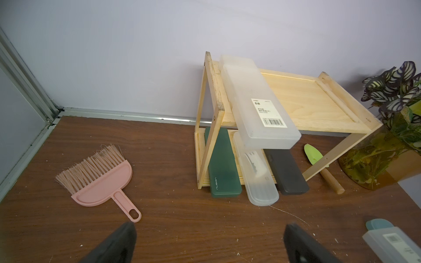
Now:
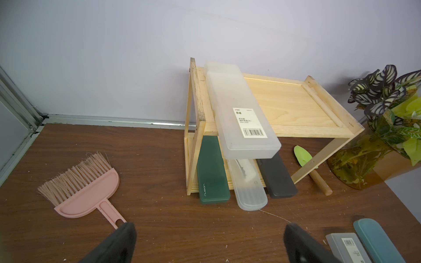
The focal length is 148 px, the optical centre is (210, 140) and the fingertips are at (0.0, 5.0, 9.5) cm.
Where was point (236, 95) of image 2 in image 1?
[253, 87]
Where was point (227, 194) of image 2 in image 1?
[239, 188]
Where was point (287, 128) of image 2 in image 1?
[303, 122]
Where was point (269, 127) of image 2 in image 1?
[288, 118]
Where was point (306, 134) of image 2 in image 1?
[322, 128]
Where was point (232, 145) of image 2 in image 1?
[253, 133]
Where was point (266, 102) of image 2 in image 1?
[281, 96]
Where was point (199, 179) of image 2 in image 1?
[210, 173]
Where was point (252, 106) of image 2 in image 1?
[270, 98]
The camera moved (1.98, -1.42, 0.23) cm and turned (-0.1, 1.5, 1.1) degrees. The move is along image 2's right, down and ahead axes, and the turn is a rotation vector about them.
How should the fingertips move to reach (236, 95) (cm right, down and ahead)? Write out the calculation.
Same point in image 1: (253, 87)
Lens distortion: small
Corrected for the turn = (253, 87) rotated by (0.1, -1.5, -1.1) degrees = (248, 86)
Disparity in x = 248 − 236 = 12 px
Pixels from centre = 248 − 210 = 38 px
Depth = (focal length × move right − pixels from centre × move ahead) / disparity = (148 × 1.98 − 38 × 0.23) / 12 = (293.04 − 8.74) / 12 = 284.3 / 12 = 23.7 cm
Right of the camera ≈ 4.2 cm
Down from the camera ≈ -6.7 cm
From the fingertips = (right, down, depth) − fingertips = (4.2, -6.7, 23.7) − (0.0, 5.0, 9.5) = (4.2, -11.7, 14.2) cm
If I closed now, would that point be between the fingertips? no
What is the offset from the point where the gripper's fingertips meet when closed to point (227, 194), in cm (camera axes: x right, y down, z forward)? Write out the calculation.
Same point in image 1: (239, 188)
Lens distortion: small
Corrected for the turn = (239, 188) rotated by (0.1, -1.5, -1.1) degrees = (236, 187)
Disparity in x = 236 − 227 = 9 px, too small to triangulate
Depth by eye ≈ 34.0 cm
Right of the camera ≈ 3.9 cm
Down from the camera ≈ 11.5 cm
From the fingertips = (right, down, depth) − fingertips = (3.9, 11.5, 34.0) − (0.0, 5.0, 9.5) = (3.9, 6.5, 24.5) cm
If I closed now, would that point be between the fingertips? no
